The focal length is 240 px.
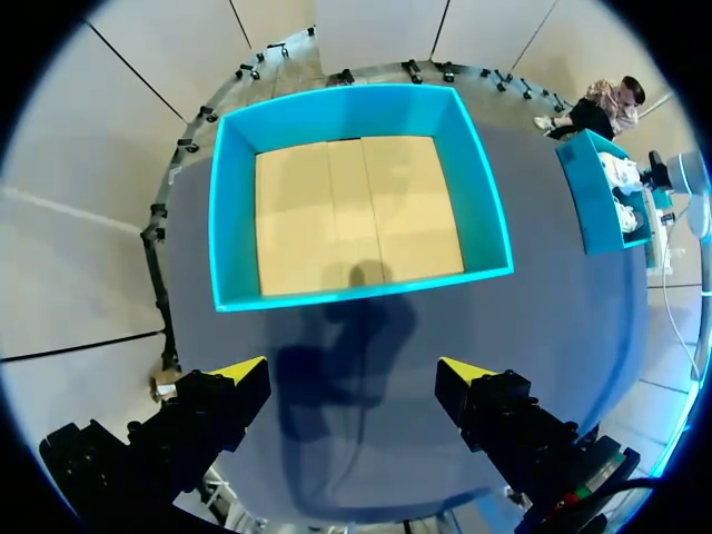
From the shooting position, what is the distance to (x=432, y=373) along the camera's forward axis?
37.9 cm

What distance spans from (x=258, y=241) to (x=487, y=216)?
1.213ft

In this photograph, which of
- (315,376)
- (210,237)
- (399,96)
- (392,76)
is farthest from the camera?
(392,76)

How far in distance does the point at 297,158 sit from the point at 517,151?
0.502 m

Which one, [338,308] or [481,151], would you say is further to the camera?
[338,308]

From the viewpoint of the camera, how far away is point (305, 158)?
1.305 feet

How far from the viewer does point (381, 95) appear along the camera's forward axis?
0.924 feet

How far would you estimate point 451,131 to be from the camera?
320mm

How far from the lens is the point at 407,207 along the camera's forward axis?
1.282ft

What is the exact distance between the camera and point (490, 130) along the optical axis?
408mm

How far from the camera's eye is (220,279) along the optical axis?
0.857 feet

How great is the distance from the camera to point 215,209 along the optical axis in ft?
0.851

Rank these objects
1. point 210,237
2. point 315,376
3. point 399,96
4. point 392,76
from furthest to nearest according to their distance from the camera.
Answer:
point 392,76 > point 315,376 > point 399,96 > point 210,237

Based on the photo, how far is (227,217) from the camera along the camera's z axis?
29.1cm

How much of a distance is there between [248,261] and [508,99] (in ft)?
7.366

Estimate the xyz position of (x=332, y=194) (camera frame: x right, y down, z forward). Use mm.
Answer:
(-38, -137, 394)

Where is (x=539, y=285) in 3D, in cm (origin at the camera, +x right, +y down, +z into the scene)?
(39.2, 2.7, 38.5)

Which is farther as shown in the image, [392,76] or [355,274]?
[392,76]

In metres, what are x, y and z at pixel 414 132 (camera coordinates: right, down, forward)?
(0.117, -0.270, 0.387)

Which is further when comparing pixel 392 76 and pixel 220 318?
pixel 392 76

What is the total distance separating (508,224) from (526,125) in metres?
1.741

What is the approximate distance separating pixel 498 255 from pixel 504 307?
17.7cm

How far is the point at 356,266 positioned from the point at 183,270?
0.359 m
